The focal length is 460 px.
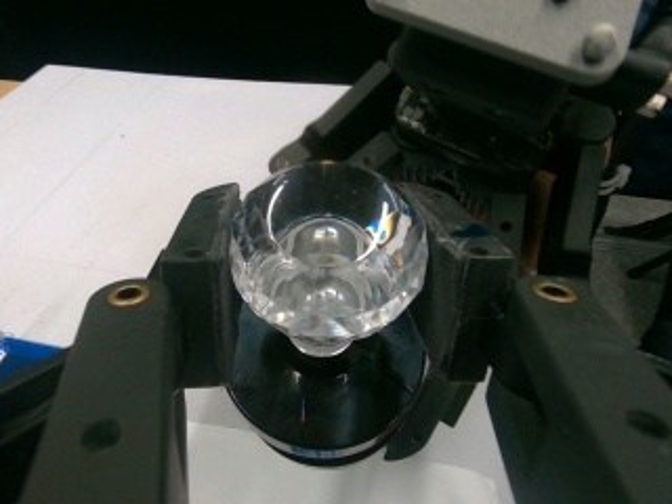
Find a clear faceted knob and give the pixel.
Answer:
(328,253)

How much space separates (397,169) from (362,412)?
86mm

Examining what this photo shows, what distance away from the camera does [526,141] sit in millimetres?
142

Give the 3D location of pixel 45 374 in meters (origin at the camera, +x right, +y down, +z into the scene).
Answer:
(-0.045, 0.019, 0.066)

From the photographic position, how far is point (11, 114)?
0.414 m

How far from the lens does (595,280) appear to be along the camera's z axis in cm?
121.4

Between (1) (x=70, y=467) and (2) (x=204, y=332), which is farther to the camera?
(2) (x=204, y=332)

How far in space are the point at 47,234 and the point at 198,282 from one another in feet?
0.928

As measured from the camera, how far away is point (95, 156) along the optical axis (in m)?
0.366

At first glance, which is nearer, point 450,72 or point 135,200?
point 450,72

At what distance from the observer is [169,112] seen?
0.421 m

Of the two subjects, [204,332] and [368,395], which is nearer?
[204,332]

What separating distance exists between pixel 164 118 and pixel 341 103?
309 mm

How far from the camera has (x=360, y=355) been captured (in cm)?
11.4

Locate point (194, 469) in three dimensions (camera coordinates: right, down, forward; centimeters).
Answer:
(-6.2, 9.5, 19.4)

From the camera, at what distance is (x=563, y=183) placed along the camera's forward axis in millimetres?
150

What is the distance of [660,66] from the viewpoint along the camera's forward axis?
103 mm

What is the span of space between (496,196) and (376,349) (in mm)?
67
